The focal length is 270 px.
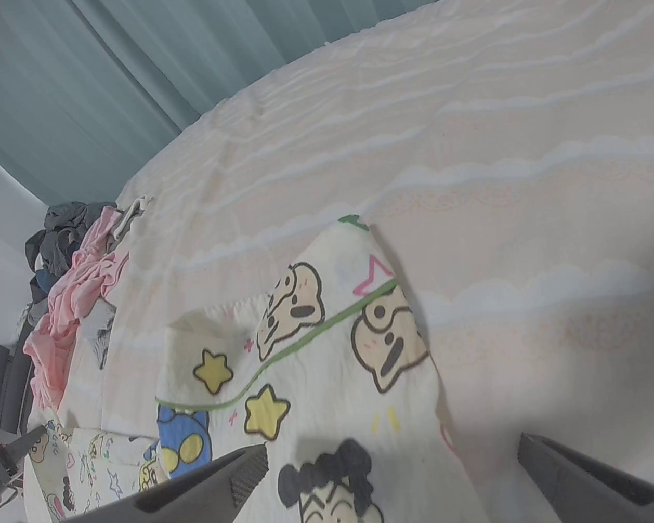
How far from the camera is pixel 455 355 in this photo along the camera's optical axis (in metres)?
0.085

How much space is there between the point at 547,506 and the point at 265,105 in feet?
1.968

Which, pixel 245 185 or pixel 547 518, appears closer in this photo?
pixel 547 518

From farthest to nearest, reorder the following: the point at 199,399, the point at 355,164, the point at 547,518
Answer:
the point at 355,164
the point at 199,399
the point at 547,518

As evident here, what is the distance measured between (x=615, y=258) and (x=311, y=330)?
0.131m

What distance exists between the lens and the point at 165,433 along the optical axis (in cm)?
10.9

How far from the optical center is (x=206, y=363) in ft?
0.439

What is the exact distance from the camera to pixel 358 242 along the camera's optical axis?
0.123m

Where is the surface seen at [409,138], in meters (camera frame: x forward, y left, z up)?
(0.181, -0.055, 0.089)

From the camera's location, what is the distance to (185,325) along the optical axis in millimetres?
138

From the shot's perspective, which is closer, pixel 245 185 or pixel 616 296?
pixel 616 296

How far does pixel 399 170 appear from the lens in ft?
0.535

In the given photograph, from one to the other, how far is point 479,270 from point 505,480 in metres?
0.079

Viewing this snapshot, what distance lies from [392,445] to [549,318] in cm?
7.3

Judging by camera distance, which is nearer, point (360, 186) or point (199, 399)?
point (199, 399)

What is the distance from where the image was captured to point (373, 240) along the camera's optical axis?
125 millimetres

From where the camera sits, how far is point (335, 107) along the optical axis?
295mm

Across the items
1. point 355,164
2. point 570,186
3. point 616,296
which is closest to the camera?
point 616,296

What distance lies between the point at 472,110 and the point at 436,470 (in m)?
0.214

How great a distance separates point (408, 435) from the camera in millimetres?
77

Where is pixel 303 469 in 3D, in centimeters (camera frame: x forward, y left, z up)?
(9.0, 1.3, -8.2)

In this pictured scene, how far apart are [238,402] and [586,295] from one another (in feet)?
0.534

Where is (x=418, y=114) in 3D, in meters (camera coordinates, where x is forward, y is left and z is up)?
(0.198, -0.067, 0.119)
